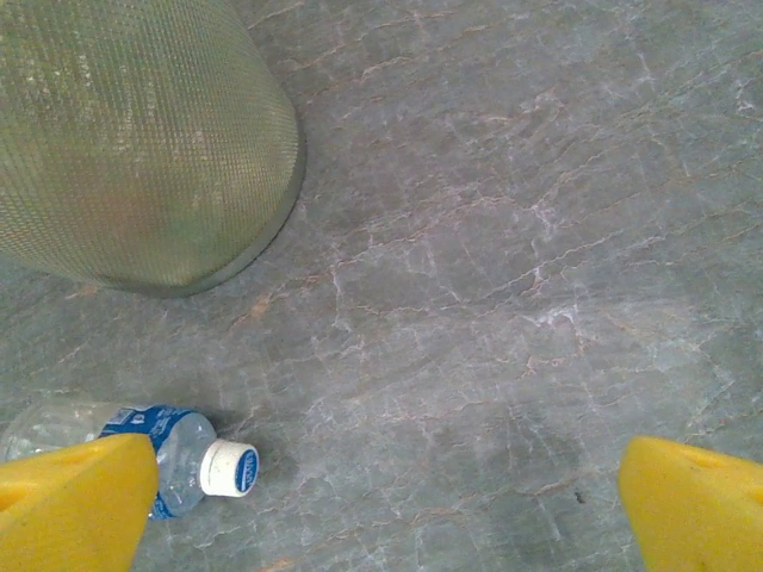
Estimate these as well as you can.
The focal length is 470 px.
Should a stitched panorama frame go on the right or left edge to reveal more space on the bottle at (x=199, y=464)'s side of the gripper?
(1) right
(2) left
(2)
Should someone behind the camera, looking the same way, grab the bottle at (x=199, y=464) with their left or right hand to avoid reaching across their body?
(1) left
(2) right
(1)
